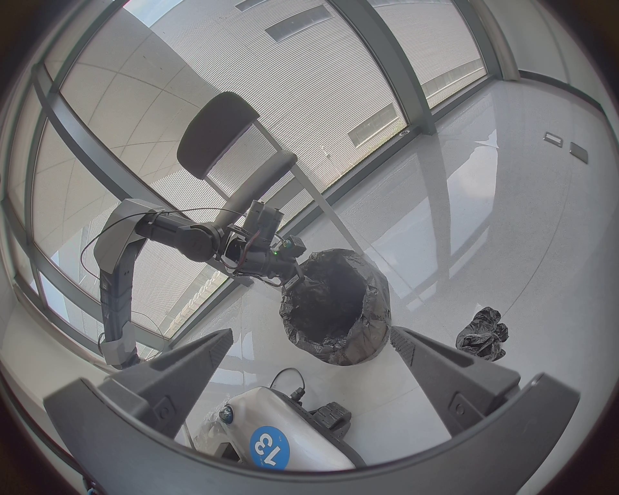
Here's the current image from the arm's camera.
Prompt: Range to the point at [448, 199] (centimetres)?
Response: 50.9 centimetres

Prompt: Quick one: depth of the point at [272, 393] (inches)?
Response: 11.5 inches

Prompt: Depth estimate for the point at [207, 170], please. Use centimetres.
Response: 62.7 centimetres

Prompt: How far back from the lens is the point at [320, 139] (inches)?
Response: 31.9 inches

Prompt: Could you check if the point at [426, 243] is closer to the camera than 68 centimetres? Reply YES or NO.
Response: YES

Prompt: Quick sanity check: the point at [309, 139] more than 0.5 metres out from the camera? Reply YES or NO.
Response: YES

